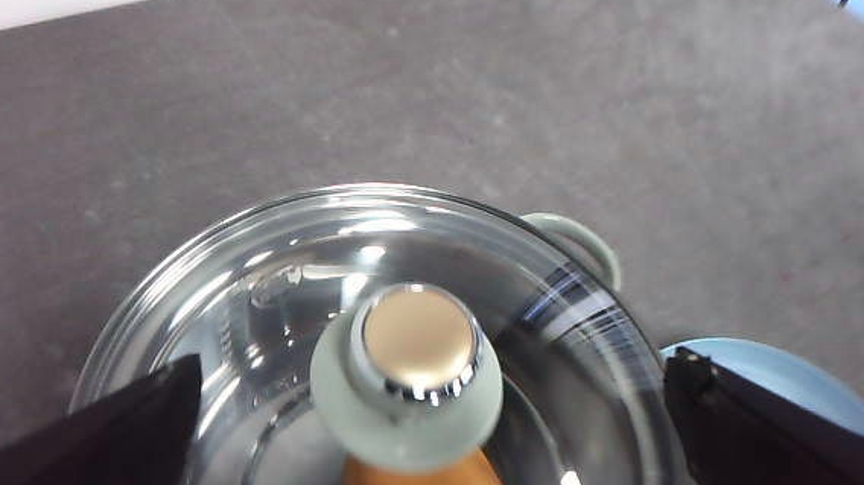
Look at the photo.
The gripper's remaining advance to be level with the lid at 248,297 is 18 centimetres.
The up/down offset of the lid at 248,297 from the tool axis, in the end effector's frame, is 7 centimetres down.
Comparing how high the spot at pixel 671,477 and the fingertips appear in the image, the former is lower.
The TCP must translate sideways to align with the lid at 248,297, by 9 centimetres left.
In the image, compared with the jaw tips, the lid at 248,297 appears higher.
